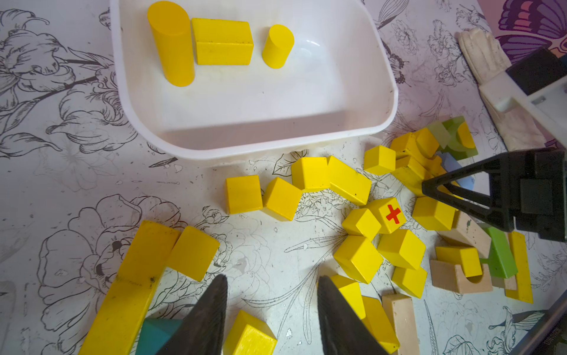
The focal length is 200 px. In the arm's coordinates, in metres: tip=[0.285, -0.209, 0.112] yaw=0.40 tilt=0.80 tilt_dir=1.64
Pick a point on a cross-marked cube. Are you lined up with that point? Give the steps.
Cross-marked cube: at (393, 214)
Going straight down, the gripper lands at: (240, 260)
Gap right in the image: about 0.160 m
Gap up in the image: about 0.043 m
Image right, in the arm's axes = (cos(yaw), sin(yaw)) = (cos(0.40), sin(0.40)) = (0.921, 0.389)
Image up, in the arm's axes = (-sin(yaw), cos(yaw)) = (-0.389, 0.921)
Move = gap right * image right + gap up * image up = 0.160 * (0.921, 0.389) + 0.043 * (-0.389, 0.921) = (0.131, 0.102) m
Goal = tip + move = (0.285, -0.209) + (0.131, 0.102) = (0.416, -0.107) m
Distance to move = sqrt(0.131^2 + 0.102^2) = 0.166 m
Lined up (within 0.02 m)? 0.166 >= 0.02, so no
